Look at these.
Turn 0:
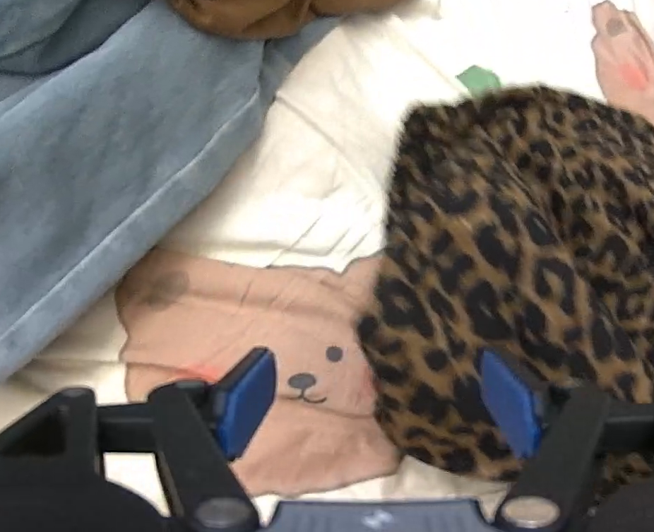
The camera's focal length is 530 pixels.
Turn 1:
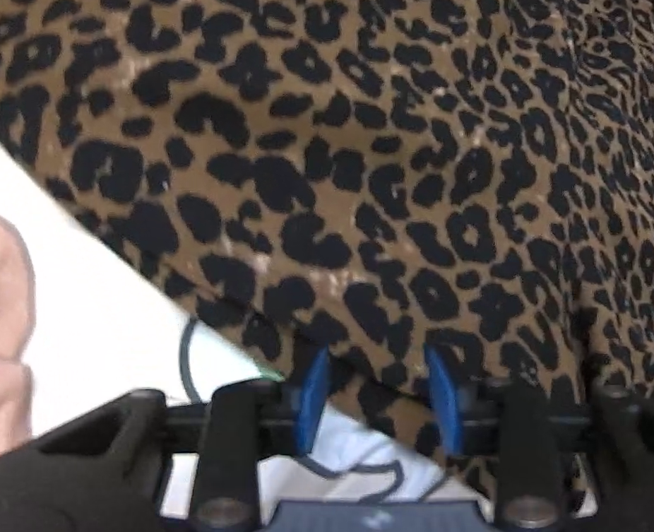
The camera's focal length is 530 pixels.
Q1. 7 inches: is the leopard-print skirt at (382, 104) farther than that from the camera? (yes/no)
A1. Yes

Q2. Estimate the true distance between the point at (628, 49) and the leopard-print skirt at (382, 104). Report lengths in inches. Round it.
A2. 10 inches

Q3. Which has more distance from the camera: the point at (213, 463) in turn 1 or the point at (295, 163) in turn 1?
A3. The point at (295, 163) in turn 1

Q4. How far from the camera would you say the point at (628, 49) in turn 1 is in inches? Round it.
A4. 13 inches

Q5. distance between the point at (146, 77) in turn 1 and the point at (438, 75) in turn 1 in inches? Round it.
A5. 6 inches

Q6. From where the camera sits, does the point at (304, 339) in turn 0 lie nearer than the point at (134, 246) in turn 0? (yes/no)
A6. No

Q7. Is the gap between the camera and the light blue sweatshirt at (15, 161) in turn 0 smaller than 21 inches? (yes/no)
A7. Yes

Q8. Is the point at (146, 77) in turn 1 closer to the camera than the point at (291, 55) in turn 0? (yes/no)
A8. Yes

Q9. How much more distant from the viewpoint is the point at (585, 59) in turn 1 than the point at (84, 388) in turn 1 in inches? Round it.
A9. 6 inches

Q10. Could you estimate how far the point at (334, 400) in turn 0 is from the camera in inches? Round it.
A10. 13 inches

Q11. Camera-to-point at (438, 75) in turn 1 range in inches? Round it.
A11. 11 inches

